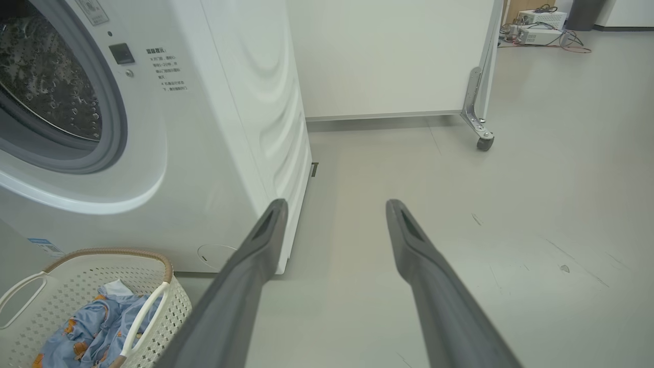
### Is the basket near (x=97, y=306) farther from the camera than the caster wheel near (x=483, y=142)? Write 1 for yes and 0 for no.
0

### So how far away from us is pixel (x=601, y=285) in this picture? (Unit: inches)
18.2 inches

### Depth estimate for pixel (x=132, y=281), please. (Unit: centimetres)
52.3 centimetres

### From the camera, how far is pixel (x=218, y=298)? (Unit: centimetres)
6.5 centimetres

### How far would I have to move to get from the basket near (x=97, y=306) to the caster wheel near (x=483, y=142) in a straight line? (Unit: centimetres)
111.6 centimetres

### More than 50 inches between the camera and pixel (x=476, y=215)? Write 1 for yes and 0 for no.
0

